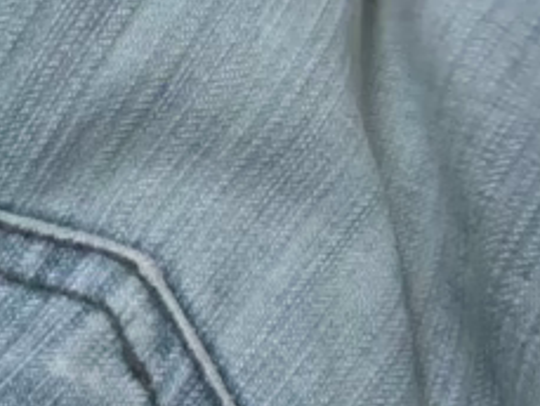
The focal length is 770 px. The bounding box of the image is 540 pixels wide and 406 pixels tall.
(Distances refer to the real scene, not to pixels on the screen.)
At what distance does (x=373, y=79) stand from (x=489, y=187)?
0.020 m

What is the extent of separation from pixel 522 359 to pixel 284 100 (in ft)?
0.138

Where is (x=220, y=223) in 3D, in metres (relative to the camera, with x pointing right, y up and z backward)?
(-0.006, -0.002, -0.092)

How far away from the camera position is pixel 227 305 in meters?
0.088

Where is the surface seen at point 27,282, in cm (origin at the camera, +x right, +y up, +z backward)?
(-2.7, -0.9, -8.3)

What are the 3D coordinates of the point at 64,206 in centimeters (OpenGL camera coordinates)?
(-2.4, 0.0, -8.6)

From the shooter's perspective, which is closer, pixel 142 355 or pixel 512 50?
pixel 142 355

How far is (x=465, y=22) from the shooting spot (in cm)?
10.7

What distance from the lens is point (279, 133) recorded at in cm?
9.7

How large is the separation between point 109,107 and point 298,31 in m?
0.027

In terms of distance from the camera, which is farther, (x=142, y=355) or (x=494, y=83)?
(x=494, y=83)

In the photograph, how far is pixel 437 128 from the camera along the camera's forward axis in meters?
0.104

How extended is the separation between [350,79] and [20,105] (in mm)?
43

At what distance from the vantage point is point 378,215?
0.100 metres

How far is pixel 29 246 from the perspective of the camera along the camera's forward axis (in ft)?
0.273

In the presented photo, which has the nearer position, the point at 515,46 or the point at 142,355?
the point at 142,355

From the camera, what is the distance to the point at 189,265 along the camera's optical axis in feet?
0.290

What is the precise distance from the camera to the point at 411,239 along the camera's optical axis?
0.102 m

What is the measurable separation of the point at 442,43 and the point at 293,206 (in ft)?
0.098

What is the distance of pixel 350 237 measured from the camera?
9.8cm
